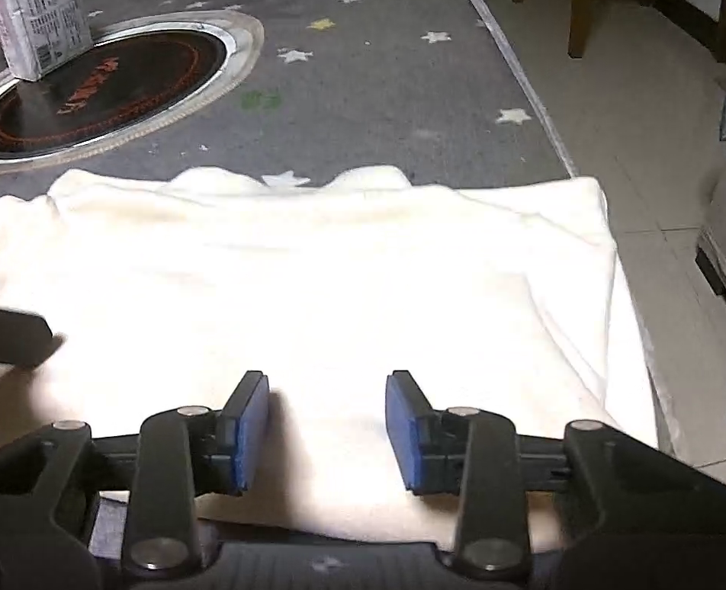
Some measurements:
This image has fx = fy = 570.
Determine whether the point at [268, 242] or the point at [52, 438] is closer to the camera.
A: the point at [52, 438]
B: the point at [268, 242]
A
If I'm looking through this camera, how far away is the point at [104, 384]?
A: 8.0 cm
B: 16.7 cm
B
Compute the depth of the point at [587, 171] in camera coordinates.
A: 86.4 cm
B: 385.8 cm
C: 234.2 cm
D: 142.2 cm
D
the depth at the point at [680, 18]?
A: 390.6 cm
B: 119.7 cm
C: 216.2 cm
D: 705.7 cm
C
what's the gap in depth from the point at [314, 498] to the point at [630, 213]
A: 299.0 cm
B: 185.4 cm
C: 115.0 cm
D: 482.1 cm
C
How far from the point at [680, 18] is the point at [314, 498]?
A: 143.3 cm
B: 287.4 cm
B
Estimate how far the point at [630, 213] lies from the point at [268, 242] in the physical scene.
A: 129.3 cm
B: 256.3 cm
A
